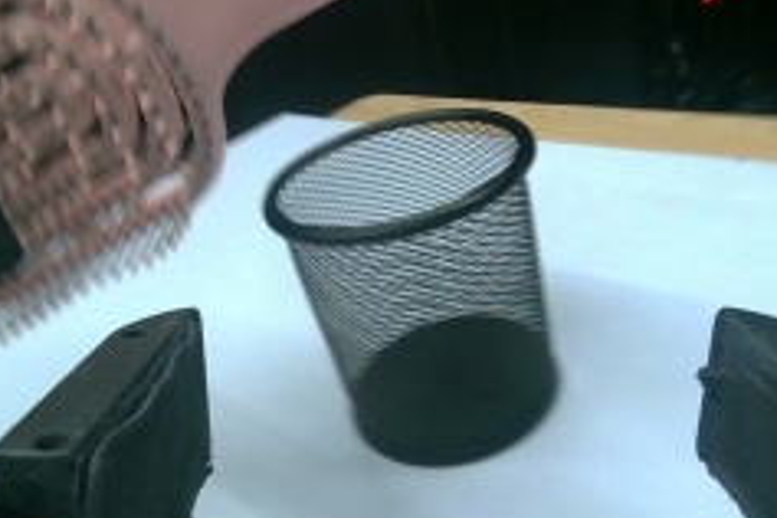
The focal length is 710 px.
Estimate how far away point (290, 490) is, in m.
0.26
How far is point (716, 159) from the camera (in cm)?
38.1
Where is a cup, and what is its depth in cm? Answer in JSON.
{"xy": [440, 368], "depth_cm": 22.9}
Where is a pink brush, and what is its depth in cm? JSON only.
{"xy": [21, 50], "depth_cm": 13.3}
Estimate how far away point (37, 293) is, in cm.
14.4
